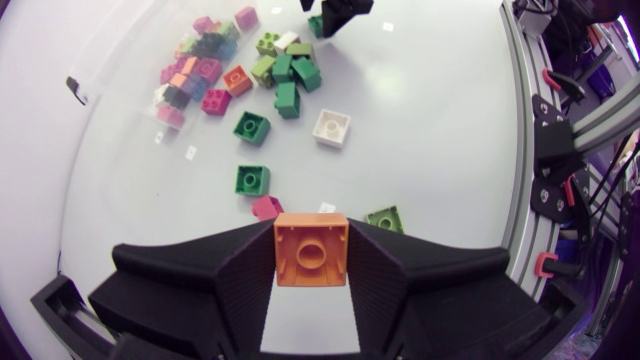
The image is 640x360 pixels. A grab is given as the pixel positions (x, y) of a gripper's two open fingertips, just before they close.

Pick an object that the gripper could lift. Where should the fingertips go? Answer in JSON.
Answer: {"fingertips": [[271, 106], [308, 103]]}

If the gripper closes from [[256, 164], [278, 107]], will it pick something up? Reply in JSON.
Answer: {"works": false, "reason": "blocked"}

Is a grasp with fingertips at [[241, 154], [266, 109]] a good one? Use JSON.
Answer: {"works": true}

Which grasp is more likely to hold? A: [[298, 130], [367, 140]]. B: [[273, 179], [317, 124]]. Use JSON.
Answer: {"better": "A", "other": "finger_hits_object"}

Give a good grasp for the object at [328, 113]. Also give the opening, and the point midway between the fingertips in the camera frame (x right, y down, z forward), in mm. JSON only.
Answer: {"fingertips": [[310, 125], [356, 139]], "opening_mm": 54, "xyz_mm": [25, -34, 249]}

